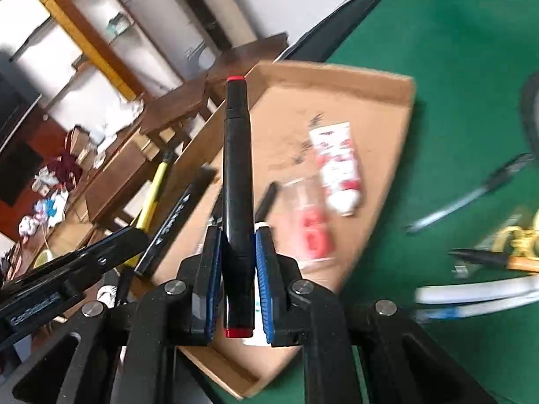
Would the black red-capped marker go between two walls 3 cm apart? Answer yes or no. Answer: yes
